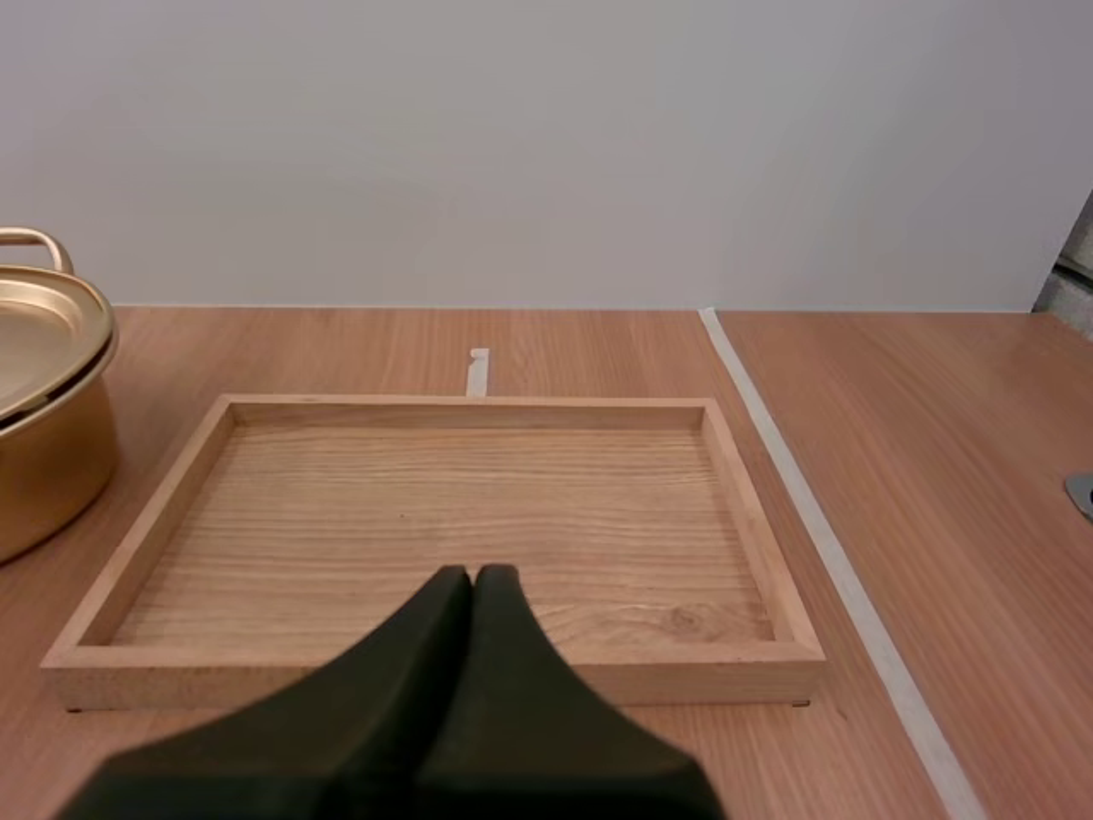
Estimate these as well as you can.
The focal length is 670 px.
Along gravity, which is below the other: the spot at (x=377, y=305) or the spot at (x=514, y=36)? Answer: spot at (x=377, y=305)
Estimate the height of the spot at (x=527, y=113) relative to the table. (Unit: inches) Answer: 5.3
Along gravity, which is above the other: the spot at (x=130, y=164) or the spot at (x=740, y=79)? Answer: spot at (x=740, y=79)
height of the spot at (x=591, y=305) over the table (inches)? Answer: 0.0
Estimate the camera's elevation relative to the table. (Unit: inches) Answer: 8.7
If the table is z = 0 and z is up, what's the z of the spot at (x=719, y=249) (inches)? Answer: 1.9
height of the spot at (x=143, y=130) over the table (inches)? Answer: 4.7
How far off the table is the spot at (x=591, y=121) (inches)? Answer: 5.1
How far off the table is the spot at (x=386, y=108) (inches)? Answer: 5.3
